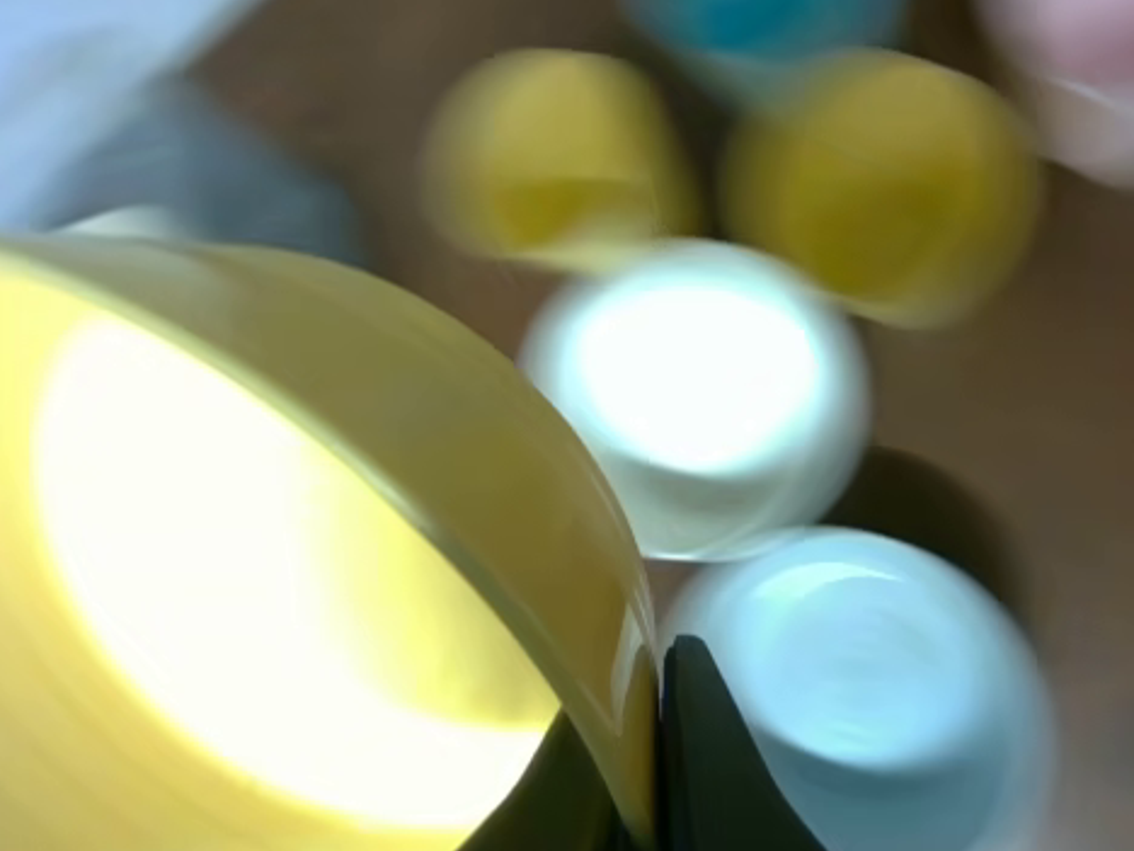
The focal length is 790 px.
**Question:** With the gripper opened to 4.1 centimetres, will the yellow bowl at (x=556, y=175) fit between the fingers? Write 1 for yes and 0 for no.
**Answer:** 0

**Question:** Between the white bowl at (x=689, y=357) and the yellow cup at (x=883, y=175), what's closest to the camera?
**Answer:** the yellow cup

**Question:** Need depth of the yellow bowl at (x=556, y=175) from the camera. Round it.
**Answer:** 32 centimetres

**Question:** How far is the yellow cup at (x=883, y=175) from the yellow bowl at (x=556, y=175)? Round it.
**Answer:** 13 centimetres

